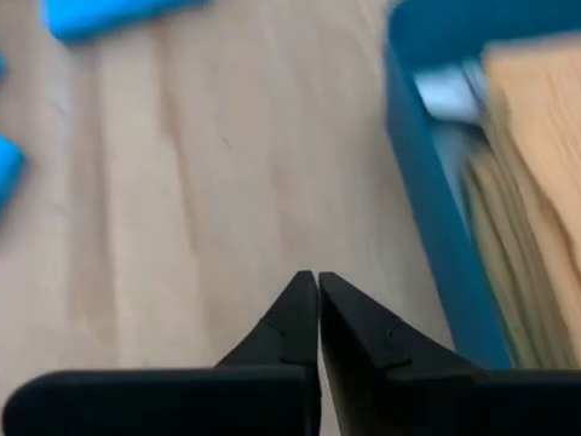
Query: From the camera, how far is the surface at x=155, y=42, in centimeters?
Result: roughly 24.8 centimeters
Query: what is distance of the surface at x=345, y=22 to the camera
[centimeters]
Result: roughly 23.8 centimeters
Query: Estimate the distance from the camera to the surface at x=240, y=214. [centimeters]
Result: roughly 21.2 centimeters
